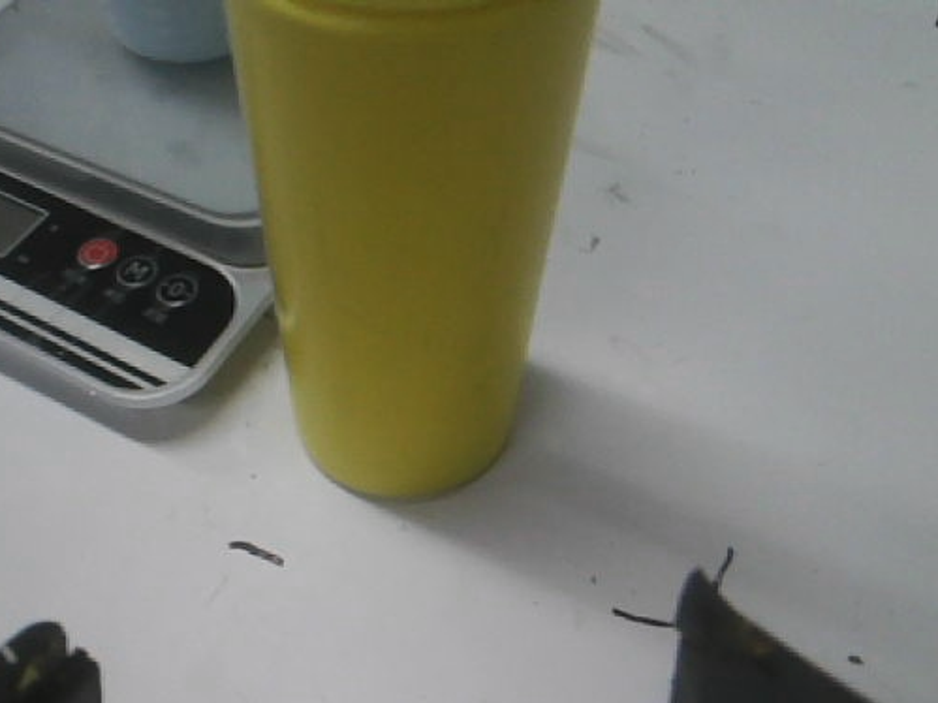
Horizontal side of the scale at (59, 220) where the fingertips appear: right
If the scale at (59, 220) were picked up and set down at the cup, it would have traveled across the image to the right.
versus the cup, the scale at (59, 220) in camera depth: farther
Gripper direction (vertical, image) to get away from the scale at (59, 220): down.
